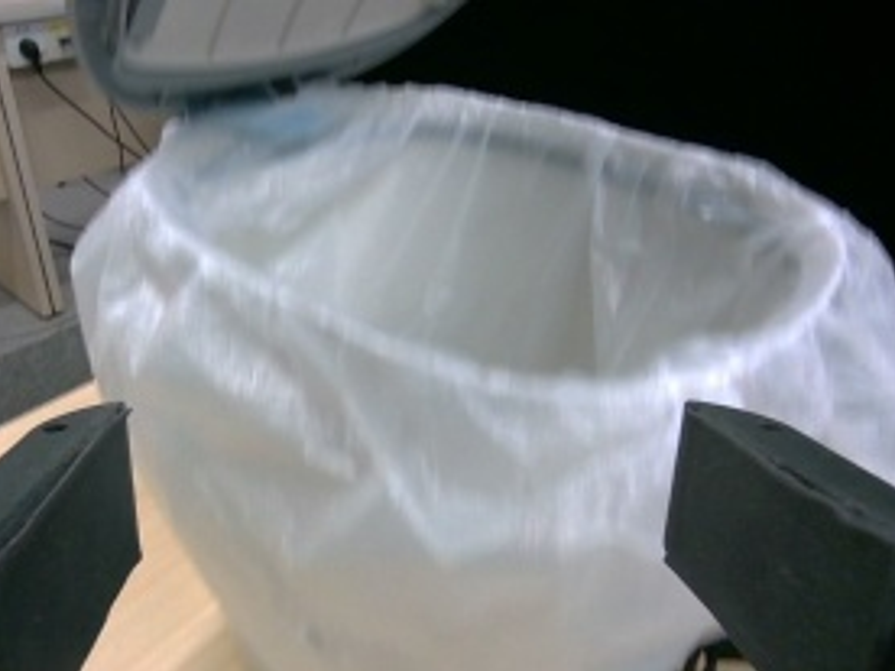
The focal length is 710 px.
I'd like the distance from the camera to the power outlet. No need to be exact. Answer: About 1.44 meters.
